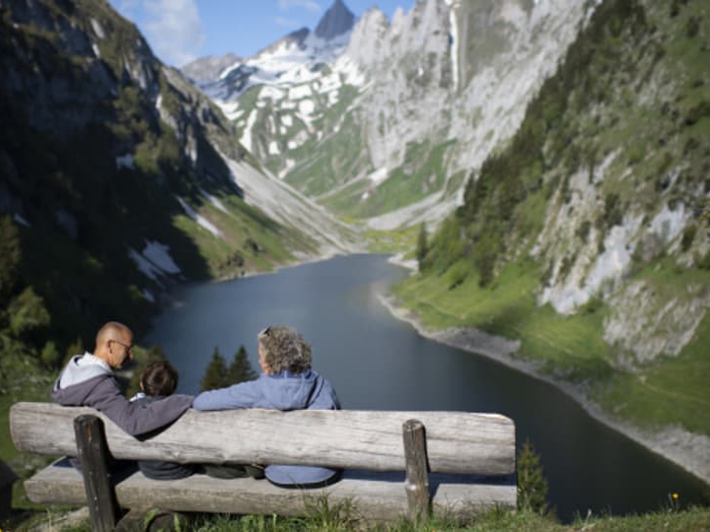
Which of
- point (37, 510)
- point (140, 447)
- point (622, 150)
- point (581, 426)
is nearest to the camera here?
point (140, 447)

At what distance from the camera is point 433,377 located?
65158 mm

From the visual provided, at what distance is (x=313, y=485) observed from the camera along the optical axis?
6.56 meters

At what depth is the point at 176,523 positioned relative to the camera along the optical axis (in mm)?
6510

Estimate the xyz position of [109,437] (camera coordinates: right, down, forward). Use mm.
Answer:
(-2788, 1957, 6349)

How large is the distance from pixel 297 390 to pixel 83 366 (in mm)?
2721

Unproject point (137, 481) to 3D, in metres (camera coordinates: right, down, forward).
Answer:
(-2.60, 2.57, 6.69)

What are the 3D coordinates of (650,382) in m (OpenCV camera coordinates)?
(26.30, 10.45, 52.87)

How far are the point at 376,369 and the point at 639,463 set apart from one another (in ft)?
101

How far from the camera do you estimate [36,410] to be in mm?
6362

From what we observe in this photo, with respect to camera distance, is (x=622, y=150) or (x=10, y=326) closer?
(x=10, y=326)

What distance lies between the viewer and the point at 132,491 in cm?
659

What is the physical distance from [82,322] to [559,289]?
60.8 m

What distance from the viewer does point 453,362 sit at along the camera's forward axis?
7156 centimetres

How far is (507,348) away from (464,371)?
28.2 feet

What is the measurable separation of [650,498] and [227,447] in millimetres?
41381

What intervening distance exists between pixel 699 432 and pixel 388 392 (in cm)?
2716

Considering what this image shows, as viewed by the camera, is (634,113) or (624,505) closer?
(624,505)

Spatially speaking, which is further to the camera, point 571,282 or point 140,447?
point 571,282

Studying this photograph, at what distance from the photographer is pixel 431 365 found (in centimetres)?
7013

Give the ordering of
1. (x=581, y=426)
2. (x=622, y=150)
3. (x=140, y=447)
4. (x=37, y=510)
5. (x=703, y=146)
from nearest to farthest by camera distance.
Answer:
(x=140, y=447) < (x=37, y=510) < (x=581, y=426) < (x=703, y=146) < (x=622, y=150)

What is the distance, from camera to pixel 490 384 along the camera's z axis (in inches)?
2442

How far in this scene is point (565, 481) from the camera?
41358 millimetres
